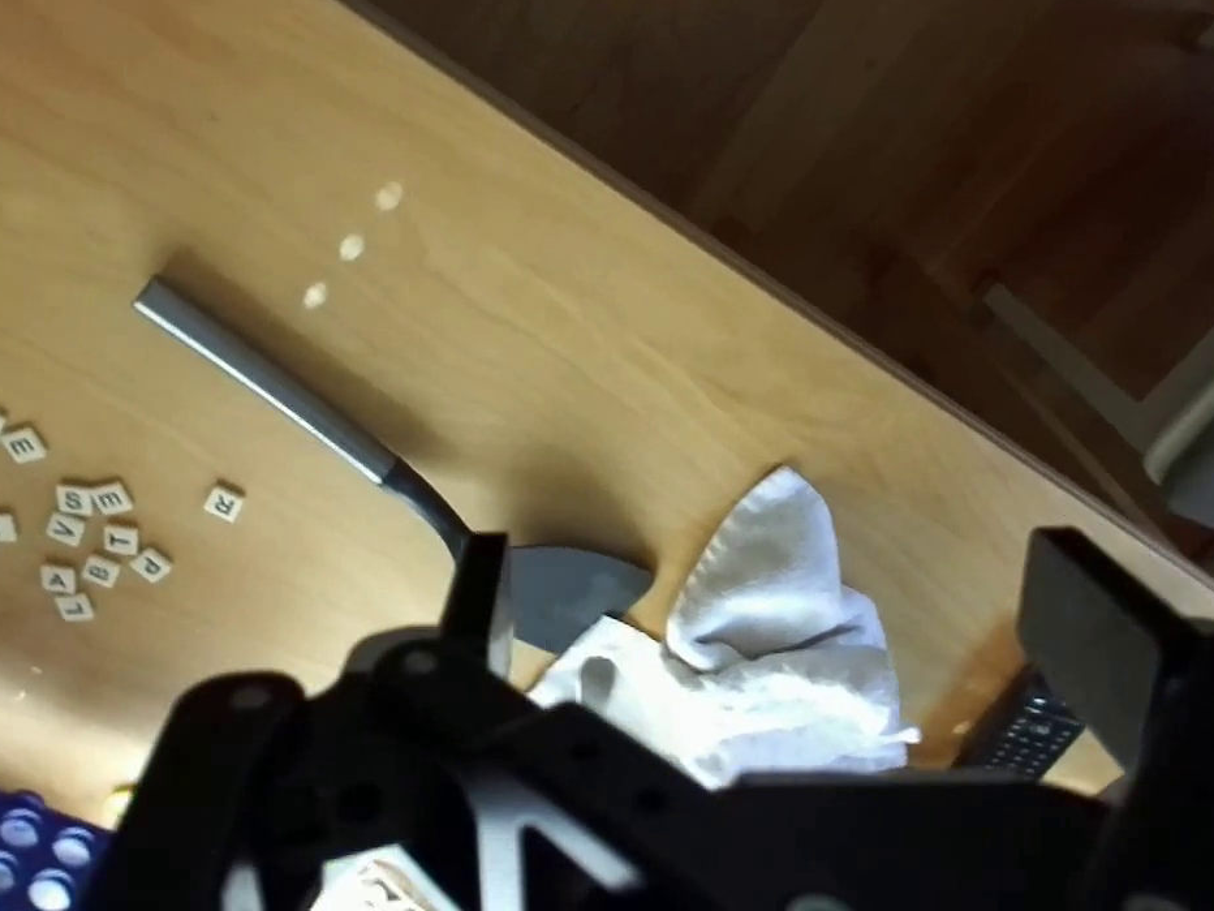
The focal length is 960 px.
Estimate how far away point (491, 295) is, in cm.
50.8
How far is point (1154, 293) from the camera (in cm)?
136.8
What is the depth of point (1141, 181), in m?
1.286
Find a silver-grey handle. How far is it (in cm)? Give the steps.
Location: (177, 316)
Edge pixels: (143, 290), (389, 469)
Apparent size = sqrt((389 - 143)^2 + (469 - 290)^2) = 304 px
Physical size ≈ 15.5 cm
Depth = focal length * physical size / apparent size = 960 * 15.5 / 304 = 48.9 cm
